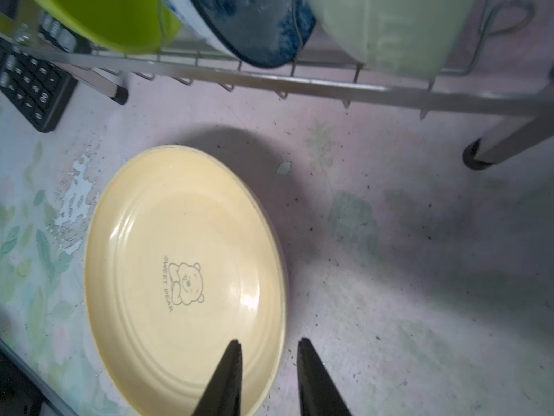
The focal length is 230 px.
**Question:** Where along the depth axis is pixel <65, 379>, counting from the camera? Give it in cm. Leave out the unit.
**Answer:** 25.2

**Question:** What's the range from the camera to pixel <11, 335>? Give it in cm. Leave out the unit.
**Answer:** 28.9

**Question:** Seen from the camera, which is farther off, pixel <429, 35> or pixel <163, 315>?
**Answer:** pixel <163, 315>

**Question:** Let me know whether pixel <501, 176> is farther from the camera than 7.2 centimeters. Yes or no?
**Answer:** yes

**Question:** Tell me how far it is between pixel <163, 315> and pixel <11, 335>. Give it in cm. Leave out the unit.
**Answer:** 27.7

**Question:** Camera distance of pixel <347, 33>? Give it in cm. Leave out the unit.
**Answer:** 8.2

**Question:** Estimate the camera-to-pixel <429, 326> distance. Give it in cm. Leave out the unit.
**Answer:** 14.8

